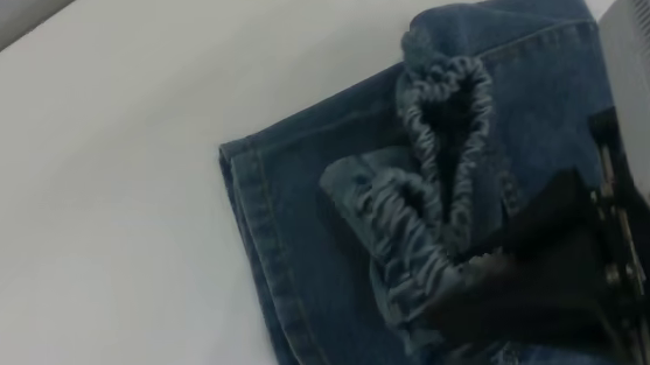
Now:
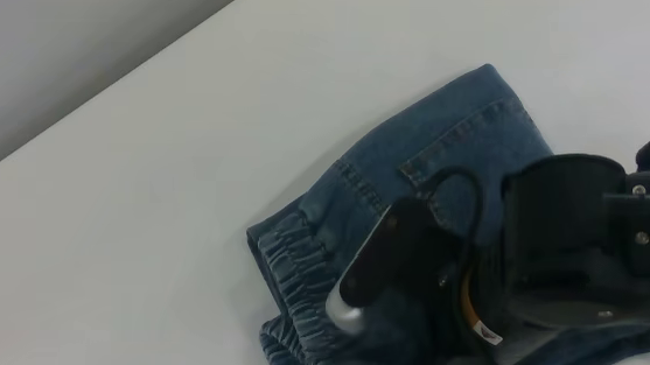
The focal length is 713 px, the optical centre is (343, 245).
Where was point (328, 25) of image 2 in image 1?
out of view
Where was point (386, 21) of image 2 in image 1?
out of view
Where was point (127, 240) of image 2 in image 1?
[94, 184]
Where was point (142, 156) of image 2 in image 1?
[112, 73]
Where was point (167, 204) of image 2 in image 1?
[145, 138]
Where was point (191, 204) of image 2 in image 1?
[177, 139]
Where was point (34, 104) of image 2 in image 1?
out of view
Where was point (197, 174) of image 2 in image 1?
[184, 99]
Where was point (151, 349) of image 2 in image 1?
[125, 326]
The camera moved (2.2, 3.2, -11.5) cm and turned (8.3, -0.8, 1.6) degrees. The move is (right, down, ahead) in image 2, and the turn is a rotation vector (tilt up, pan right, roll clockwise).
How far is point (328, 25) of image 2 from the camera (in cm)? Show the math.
In image 1: out of view, so can't triangulate
Depth ~ 56.2 cm
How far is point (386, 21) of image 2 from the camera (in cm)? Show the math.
In image 1: out of view, so can't triangulate
Depth ~ 55.8 cm
